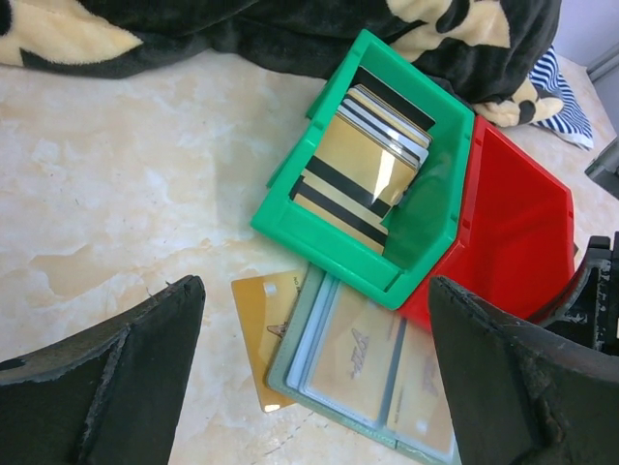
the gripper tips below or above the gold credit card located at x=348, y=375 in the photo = above
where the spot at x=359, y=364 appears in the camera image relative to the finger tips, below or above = below
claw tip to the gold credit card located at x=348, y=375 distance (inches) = 6.2
